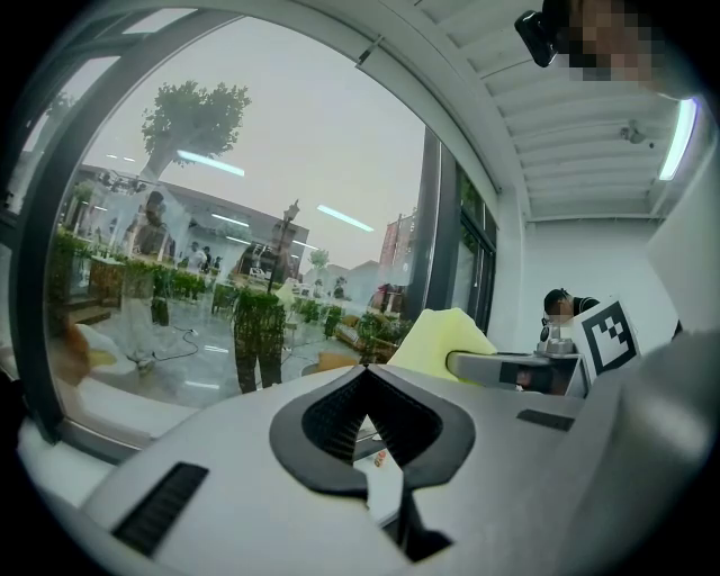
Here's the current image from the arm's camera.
The yellow cloth located at (444, 336) appears at a camera distance of one hundred sixty-three millimetres.
The spot at pixel (309, 263) appears at a camera distance of seven hundred twenty-six millimetres.
The spot at pixel (483, 242) appears at a camera distance of one thousand two hundred twelve millimetres.
The spot at pixel (474, 268) appears at a camera distance of one thousand two hundred eighty-four millimetres.
